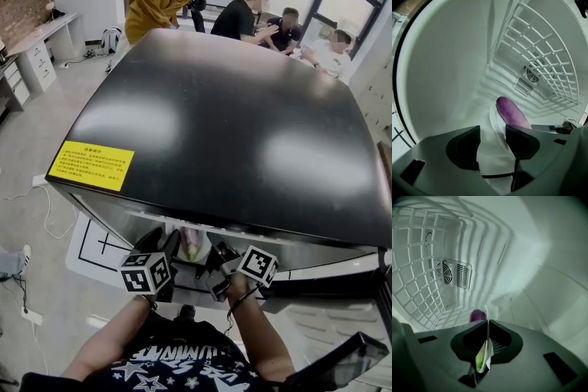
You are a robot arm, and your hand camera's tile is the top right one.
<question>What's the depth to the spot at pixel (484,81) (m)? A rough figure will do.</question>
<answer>0.21m.</answer>
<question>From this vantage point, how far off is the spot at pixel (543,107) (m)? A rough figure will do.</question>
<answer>0.25m.</answer>
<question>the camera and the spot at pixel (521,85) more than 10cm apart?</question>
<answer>Yep.</answer>
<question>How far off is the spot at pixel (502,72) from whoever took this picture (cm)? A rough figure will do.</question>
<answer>20cm.</answer>
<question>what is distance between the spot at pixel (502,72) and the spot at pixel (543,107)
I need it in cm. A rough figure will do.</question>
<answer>29cm.</answer>
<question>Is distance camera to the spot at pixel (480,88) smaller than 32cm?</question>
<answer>Yep.</answer>
